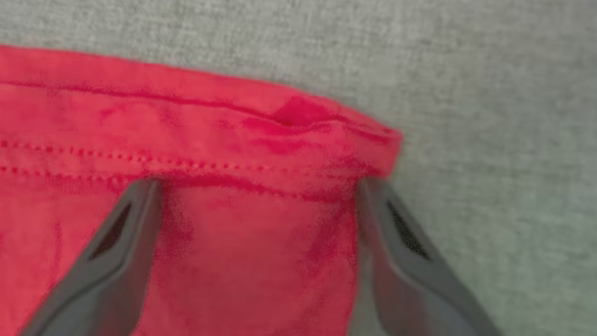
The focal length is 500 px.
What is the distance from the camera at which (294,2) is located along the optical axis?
0.112 metres

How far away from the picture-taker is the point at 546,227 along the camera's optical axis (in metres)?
0.099

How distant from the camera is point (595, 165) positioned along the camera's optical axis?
10.1 cm

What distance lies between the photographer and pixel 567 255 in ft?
0.323

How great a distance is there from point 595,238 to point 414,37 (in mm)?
53

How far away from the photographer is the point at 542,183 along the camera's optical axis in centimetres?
10.1

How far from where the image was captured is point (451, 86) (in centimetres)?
10.6

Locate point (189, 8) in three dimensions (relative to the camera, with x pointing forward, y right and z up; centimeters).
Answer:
(11.4, -2.6, 3.7)

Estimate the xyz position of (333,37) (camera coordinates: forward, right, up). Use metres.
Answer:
(0.110, 0.008, 0.029)

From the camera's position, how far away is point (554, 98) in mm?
103

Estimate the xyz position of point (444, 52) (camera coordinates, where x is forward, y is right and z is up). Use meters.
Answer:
(0.107, 0.030, 0.024)

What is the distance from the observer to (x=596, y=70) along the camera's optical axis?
10.3cm

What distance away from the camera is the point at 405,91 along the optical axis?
0.351 feet
